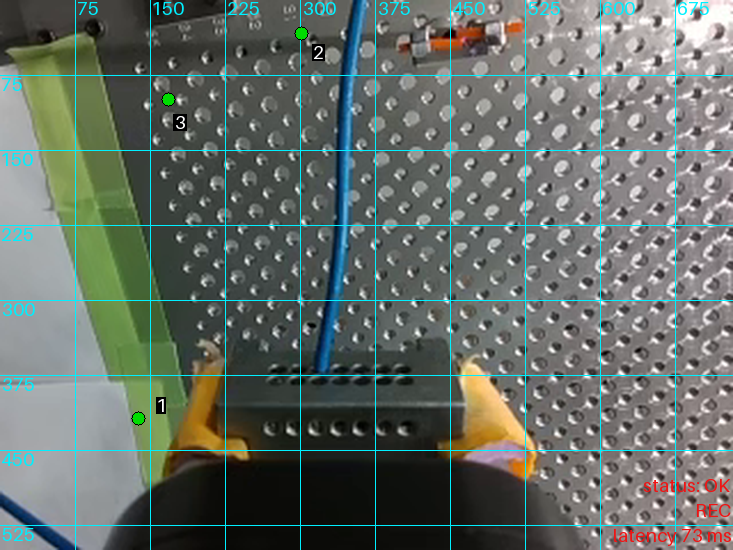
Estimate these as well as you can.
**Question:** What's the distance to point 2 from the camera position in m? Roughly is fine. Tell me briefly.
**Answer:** Depth: 0.38 metres.

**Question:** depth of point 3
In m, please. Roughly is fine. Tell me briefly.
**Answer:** Roughly 0.40 metres from the viewpoint.

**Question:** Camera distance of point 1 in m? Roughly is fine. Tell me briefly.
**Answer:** Estimated at 0.47 metres.

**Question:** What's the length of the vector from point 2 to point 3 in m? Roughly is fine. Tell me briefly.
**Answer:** Best guess: 0.09 metres.

